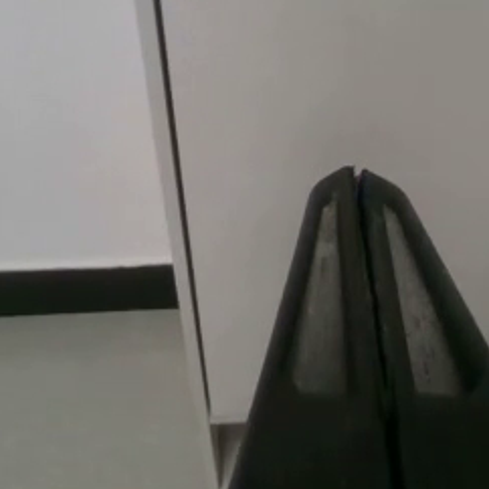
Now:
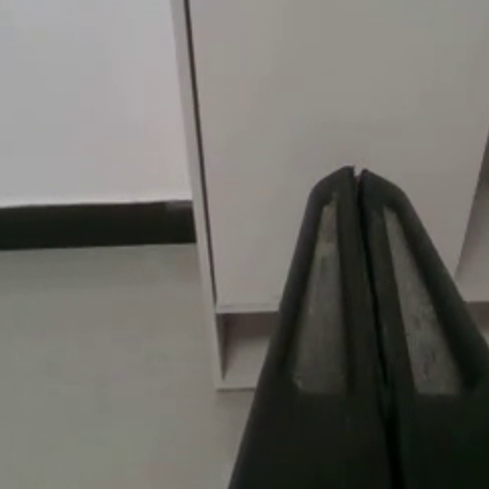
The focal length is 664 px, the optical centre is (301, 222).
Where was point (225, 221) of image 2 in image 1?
[216, 332]
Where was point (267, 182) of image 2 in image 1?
[268, 290]
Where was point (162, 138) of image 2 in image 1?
[149, 197]
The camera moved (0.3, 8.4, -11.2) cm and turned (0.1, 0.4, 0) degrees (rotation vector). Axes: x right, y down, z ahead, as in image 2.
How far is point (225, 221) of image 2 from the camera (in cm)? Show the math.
Same point in image 1: (216, 332)
Lens distortion: small
Corrected for the turn = (216, 332) rotated by (-0.1, -0.4, 0) degrees = (211, 333)
Disparity in y = 333 - 221 = 112 px
Pixels from centre = 333 - 222 = 111 px
Depth = (focal length * move down - pixels from centre * move ahead) / disparity = (664 * 8.4 - 111 * (-11.2)) / 112 = (5577.6 - (-1243.2)) / 112 = 6820.8 / 112 = 60.9 cm
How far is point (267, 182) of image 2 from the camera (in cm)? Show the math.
Same point in image 1: (268, 290)
Lens distortion: small
Corrected for the turn = (268, 290) rotated by (-0.1, -0.4, 0) degrees = (263, 291)
Disparity in y = 291 - 182 = 109 px
Pixels from centre = 291 - 222 = 69 px
Depth = (focal length * move down - pixels from centre * move ahead) / disparity = (664 * 8.4 - 69 * (-11.2)) / 109 = (5577.6 - (-772.8)) / 109 = 6350.4 / 109 = 58.3 cm
